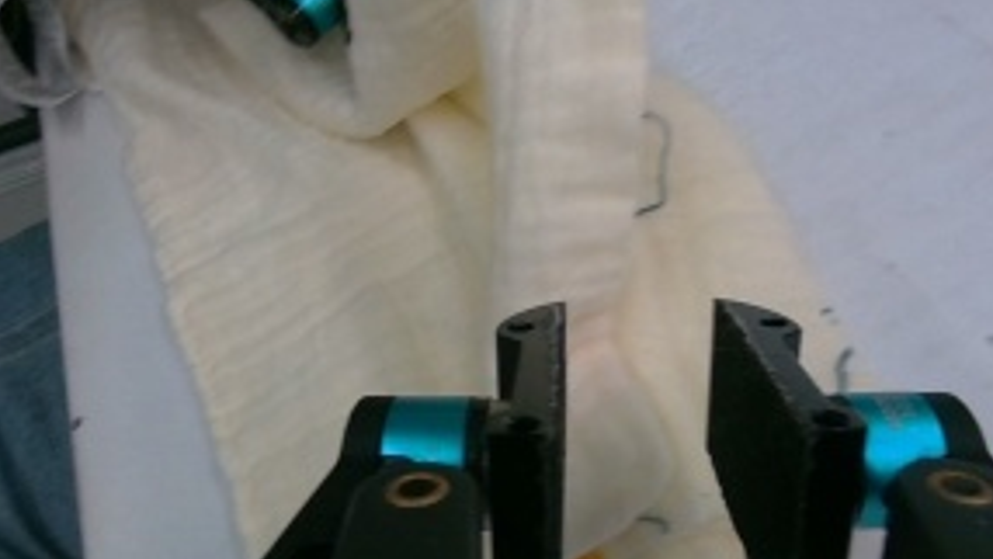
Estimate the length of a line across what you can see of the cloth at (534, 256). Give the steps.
True span ≈ 15.1 cm
Edge pixels: (195, 373), (756, 181)
Span in the image = √((756 − 195)² + (373 − 181)²) = 593 px
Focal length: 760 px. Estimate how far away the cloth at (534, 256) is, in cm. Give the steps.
Depth = focal length × true span / span in the image = 760 × 15.1 / 593 = 19.4 cm
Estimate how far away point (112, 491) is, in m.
0.175
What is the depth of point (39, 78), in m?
0.273
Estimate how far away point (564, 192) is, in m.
0.159
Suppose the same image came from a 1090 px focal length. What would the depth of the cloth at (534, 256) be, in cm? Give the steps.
Depth = focal length × true span / span in the image = 1090 × 15.1 / 593 = 27.8 cm
